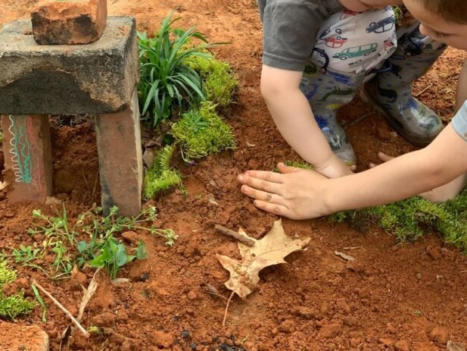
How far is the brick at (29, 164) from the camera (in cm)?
260.2
